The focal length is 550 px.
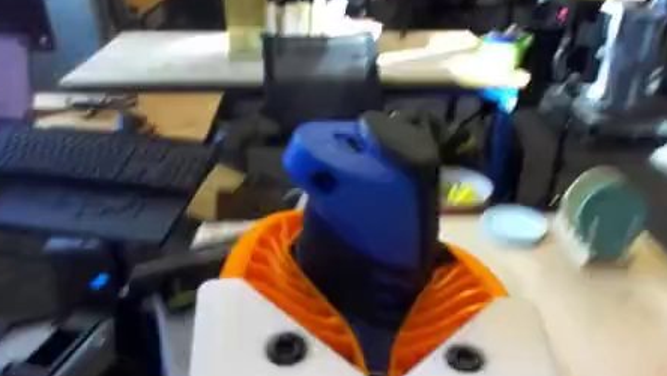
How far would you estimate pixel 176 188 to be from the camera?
102.9 centimetres

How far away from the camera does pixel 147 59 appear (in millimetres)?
2465

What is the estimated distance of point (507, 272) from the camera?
32.37 inches

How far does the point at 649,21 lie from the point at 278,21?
2836mm

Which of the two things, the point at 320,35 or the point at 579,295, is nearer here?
the point at 579,295

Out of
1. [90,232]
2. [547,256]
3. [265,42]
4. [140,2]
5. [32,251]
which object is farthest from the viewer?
[140,2]

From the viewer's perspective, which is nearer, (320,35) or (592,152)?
(320,35)

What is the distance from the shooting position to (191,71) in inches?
90.43

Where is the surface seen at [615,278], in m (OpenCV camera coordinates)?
(0.427, 0.138, 0.803)

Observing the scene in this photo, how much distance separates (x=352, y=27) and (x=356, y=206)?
2.440 meters

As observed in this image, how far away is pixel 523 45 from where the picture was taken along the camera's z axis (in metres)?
2.394

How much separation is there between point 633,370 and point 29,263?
2.484 meters

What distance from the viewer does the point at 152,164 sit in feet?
3.532

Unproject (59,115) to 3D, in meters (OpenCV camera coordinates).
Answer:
(-0.817, -0.217, 1.709)

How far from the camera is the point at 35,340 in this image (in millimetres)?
396

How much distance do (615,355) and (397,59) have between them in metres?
2.102

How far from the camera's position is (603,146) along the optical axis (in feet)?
12.506

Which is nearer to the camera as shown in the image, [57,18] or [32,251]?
[32,251]

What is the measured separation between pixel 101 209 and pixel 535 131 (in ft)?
11.358

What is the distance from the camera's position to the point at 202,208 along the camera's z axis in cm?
113.8

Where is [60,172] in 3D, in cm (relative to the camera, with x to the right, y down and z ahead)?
(-50.9, -2.9, 106.6)

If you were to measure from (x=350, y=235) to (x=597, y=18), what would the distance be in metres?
5.074

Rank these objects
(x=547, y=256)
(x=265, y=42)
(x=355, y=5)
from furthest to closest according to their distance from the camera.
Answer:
(x=355, y=5)
(x=265, y=42)
(x=547, y=256)
